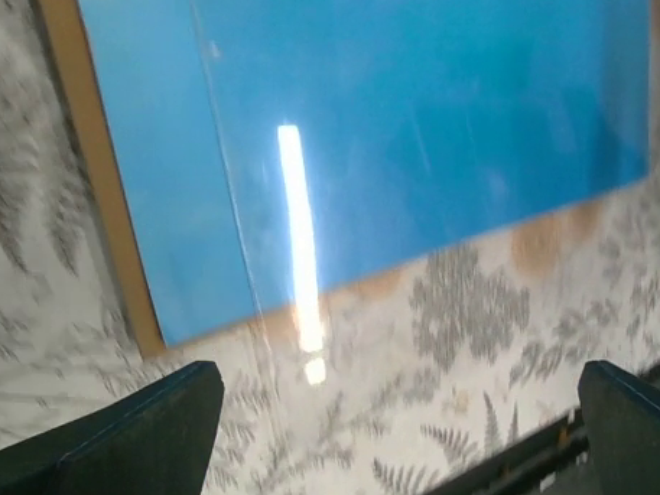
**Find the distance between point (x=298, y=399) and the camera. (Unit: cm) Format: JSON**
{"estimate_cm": 24.1}

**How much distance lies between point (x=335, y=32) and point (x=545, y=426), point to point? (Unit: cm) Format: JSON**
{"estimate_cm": 24.5}

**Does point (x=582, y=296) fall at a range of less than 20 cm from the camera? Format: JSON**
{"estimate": false}

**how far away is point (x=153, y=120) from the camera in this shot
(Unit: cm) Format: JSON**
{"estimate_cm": 19.4}

